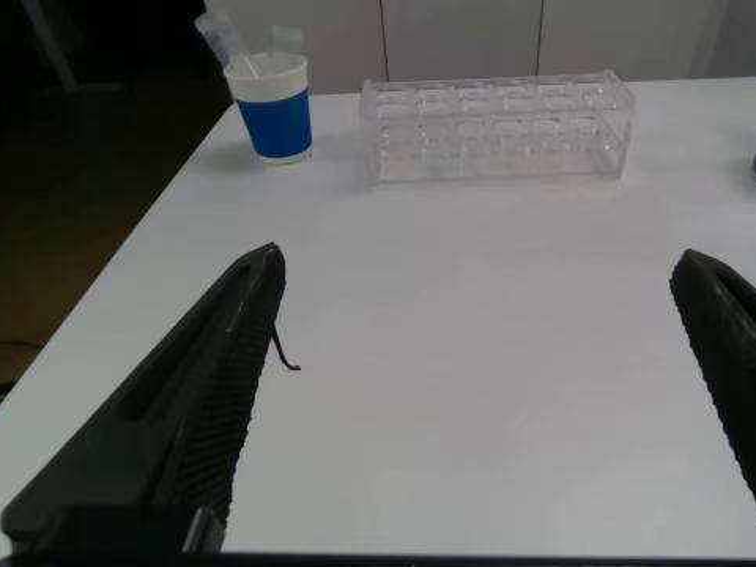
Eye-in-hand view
Operator: Please estimate the real-world length of the blue paper cup, taking its longest visible dimension.
Robot: 10.6 cm
Operator: need width of the blue paper cup
Robot: 6.6 cm
Operator: What's the distance from my viewpoint to the blue paper cup?
Robot: 47.0 cm
